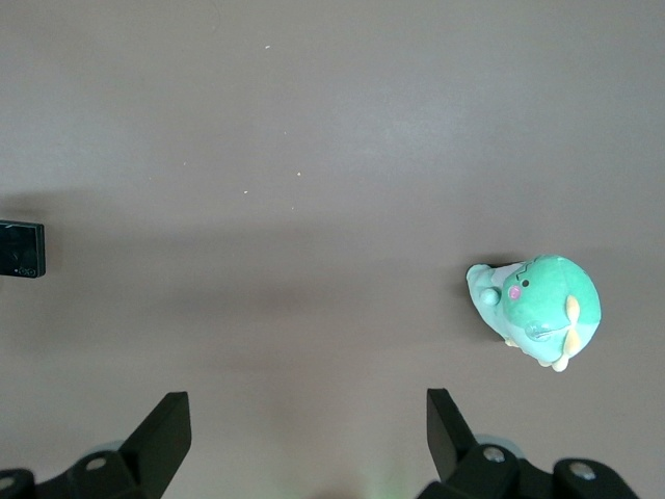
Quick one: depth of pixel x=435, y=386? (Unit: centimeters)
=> 63.1 centimeters
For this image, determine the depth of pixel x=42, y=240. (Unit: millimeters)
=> 608 millimeters
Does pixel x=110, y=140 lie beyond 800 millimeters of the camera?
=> no
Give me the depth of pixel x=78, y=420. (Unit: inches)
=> 26.3 inches
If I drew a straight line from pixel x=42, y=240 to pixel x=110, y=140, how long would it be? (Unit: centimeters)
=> 19.0 centimeters
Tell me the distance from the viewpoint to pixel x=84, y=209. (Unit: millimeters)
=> 603 millimeters
